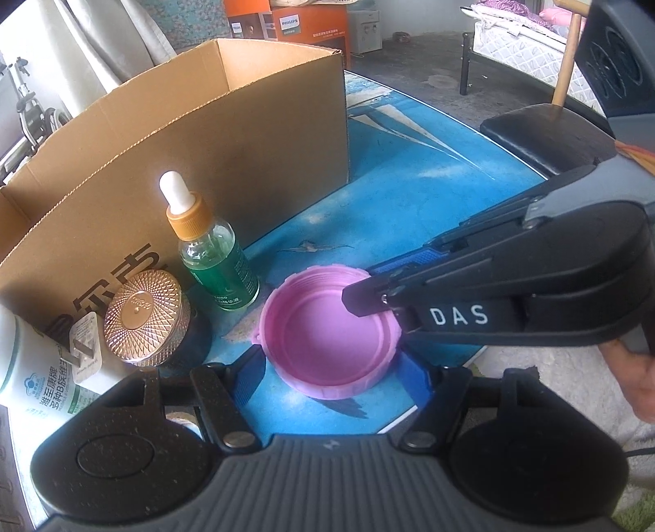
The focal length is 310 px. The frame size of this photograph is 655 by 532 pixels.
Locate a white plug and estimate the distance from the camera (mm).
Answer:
[84,348], 127 mm

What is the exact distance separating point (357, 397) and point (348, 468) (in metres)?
0.108

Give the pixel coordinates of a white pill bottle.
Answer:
(33,377)

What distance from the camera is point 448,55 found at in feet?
5.786

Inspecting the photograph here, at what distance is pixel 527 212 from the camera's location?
0.106 metres

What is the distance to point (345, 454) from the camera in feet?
0.180

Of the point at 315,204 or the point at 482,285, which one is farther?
the point at 315,204

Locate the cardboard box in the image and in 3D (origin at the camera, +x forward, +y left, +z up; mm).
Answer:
[245,122], at (149, 46, 86)

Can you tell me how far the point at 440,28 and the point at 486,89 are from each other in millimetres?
1688

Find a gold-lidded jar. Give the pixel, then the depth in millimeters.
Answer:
(143,315), 142 millimeters

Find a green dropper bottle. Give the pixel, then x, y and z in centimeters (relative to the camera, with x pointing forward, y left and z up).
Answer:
[217,261], at (15.1, 5.8, 0.9)

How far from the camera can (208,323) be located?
0.183 m

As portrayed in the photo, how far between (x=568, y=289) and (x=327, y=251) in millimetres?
166

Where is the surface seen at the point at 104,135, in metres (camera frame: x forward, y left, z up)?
(0.240, 0.248, 0.159)

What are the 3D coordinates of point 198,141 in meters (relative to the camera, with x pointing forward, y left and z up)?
(0.138, 0.069, 0.072)

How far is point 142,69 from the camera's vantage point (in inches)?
33.64

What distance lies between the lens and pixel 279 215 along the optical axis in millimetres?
219

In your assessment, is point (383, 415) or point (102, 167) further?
point (383, 415)

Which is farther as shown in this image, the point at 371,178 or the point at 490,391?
the point at 371,178

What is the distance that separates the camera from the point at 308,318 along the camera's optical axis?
0.163 meters

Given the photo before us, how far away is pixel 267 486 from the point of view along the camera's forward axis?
44 mm

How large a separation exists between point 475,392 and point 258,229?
0.585ft

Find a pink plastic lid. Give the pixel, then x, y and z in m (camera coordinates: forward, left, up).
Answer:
[327, 339], at (0.157, 0.001, -0.031)
